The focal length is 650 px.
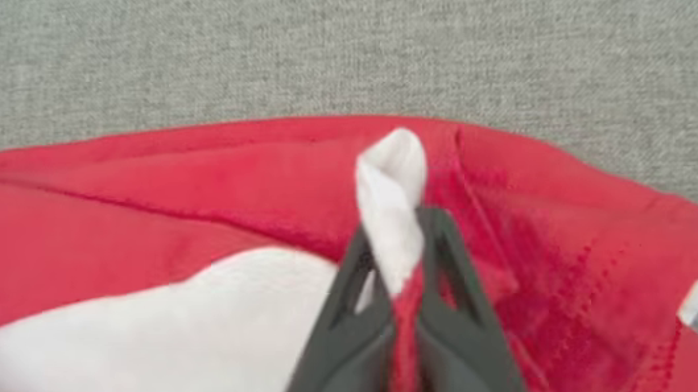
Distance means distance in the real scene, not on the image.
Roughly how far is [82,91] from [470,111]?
0.113 meters

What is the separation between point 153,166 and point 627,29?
12.0 cm

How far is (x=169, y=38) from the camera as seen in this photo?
18.4cm

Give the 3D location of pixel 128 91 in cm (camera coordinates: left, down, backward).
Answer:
(6.2, -3.0, -18.7)

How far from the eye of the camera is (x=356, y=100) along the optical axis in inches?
6.51

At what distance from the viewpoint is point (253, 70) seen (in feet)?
0.575

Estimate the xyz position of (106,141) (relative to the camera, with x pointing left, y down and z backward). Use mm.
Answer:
(66, -15, -180)

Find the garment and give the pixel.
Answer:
(63, 360)

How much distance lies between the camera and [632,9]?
0.483ft

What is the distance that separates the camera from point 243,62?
0.176 m

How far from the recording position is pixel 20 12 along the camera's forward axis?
0.203 meters

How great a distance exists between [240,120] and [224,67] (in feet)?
0.052

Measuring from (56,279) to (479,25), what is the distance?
0.117 m

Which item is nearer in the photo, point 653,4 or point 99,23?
point 653,4

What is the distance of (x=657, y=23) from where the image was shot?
0.477ft

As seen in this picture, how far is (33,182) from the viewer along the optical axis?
18.0 centimetres
